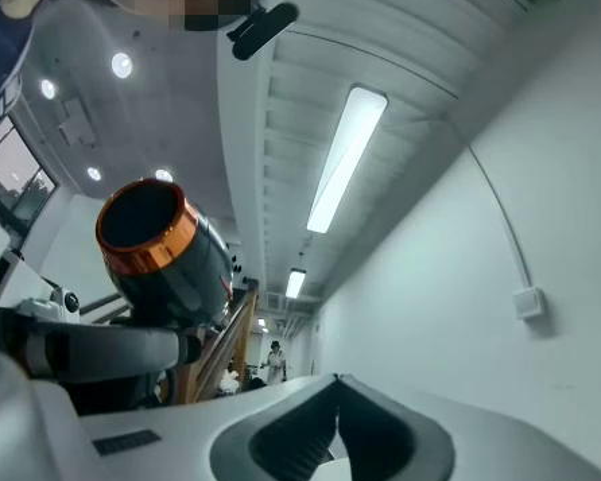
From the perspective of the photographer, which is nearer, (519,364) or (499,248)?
(519,364)

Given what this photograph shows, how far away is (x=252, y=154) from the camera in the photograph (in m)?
1.433

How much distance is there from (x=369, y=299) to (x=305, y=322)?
2.393 metres

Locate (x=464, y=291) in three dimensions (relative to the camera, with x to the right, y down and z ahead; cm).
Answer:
(67.4, 19.7, 65.5)

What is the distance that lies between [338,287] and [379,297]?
4.063 feet

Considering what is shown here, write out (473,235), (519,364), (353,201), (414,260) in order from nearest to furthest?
(519,364) < (473,235) < (414,260) < (353,201)

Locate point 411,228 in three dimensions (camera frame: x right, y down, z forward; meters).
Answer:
(0.717, -0.097, 1.207)

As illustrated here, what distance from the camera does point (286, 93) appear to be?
123.1cm

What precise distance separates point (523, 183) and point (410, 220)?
2.584 feet

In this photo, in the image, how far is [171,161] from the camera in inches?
124.16

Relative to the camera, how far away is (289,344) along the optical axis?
11.805 feet

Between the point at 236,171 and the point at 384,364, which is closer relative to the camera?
the point at 384,364

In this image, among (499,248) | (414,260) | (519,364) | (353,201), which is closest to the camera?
(519,364)

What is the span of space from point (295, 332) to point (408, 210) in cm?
323.7

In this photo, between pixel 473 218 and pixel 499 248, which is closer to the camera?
pixel 499 248

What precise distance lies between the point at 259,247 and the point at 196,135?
6.003ft

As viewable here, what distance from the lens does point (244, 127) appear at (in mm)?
1261

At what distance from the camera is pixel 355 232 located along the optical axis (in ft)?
7.614

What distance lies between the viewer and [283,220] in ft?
7.813

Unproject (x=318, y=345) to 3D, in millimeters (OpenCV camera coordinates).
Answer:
(265, 1792, 3188)

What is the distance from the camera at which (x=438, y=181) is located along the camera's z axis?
3.304ft

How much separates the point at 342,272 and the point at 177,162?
315.4 cm

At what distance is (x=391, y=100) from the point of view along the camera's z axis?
109.6cm
